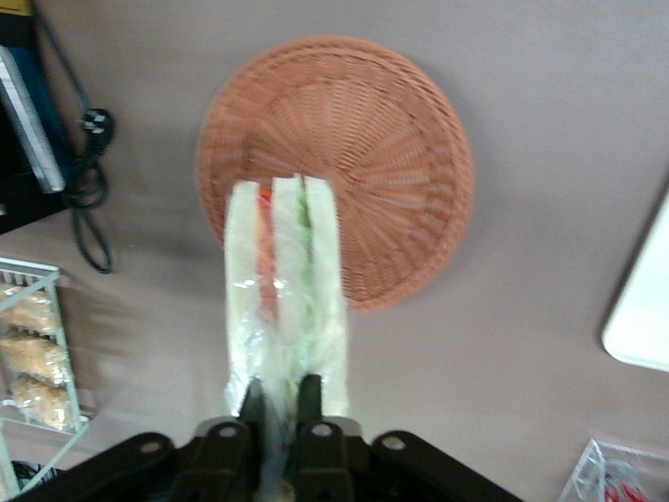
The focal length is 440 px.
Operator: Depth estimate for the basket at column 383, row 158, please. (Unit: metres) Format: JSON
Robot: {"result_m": 0.470}
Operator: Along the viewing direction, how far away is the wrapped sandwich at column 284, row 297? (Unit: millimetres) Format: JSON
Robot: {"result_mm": 151}
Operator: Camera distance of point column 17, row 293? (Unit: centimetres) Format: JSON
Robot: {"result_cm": 60.4}
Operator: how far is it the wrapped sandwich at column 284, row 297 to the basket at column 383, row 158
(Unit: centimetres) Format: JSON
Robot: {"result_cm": 34.7}
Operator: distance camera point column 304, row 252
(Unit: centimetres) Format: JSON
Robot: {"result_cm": 15.7}
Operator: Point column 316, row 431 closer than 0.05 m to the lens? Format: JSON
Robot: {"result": false}
